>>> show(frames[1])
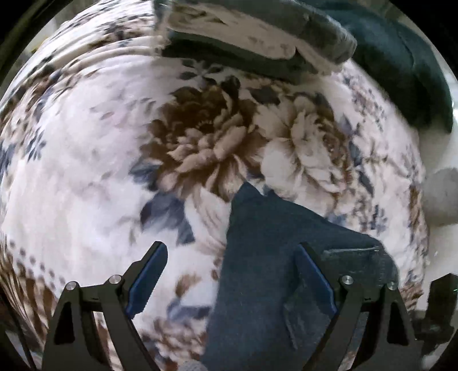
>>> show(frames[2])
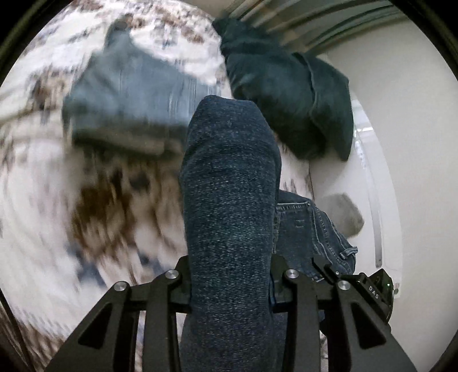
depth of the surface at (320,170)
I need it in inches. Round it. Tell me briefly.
About 36in.
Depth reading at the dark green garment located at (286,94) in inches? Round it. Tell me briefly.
Maybe 23in.
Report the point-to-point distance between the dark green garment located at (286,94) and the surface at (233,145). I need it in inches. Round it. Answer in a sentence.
I get 26in.
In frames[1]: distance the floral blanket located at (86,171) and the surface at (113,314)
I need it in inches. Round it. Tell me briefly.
roughly 6in
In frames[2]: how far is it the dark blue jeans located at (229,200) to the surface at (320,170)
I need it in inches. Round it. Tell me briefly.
Roughly 39in.
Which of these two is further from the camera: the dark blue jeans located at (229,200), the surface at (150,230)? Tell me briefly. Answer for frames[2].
The surface at (150,230), by depth.
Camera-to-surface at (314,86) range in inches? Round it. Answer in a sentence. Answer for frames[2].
That's 26in.
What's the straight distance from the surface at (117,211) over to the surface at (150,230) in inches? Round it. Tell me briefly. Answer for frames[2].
Around 3in.
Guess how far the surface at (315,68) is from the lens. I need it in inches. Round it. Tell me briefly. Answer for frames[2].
Approximately 28in.
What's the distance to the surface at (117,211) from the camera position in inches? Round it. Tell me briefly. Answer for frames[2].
About 11in.
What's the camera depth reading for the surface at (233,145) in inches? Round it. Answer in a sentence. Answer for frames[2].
I'd say 4in.
